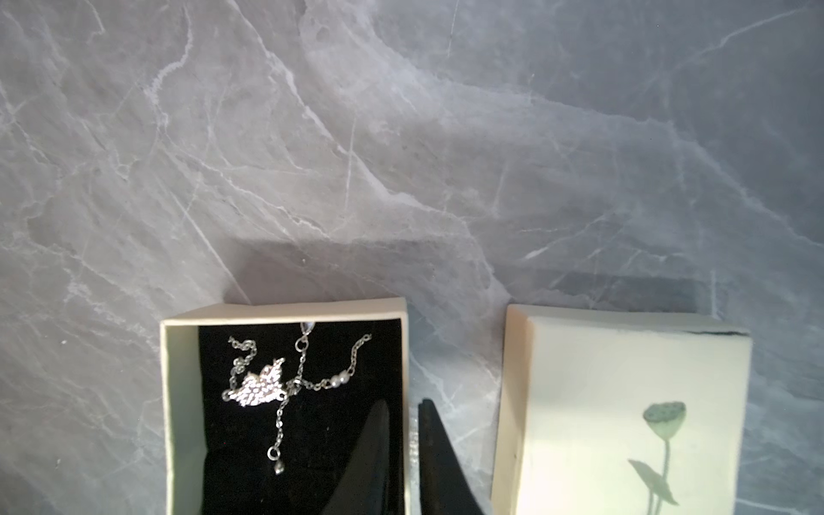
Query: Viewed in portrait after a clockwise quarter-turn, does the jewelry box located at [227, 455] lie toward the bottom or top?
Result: top
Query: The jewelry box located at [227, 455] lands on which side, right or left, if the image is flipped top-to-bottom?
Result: left
